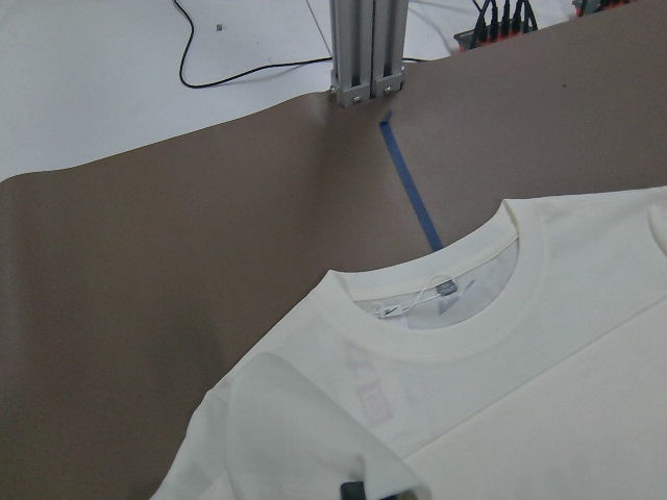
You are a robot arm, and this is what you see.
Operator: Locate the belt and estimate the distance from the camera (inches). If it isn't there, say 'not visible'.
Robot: not visible
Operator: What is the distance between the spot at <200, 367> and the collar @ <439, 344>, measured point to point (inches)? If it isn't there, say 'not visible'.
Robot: Around 7.5 inches
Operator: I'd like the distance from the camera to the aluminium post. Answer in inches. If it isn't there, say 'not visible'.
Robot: Around 17.2 inches
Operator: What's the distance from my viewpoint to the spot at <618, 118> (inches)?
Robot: Around 18.2 inches
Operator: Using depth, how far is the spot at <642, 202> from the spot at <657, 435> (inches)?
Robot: Around 7.6 inches
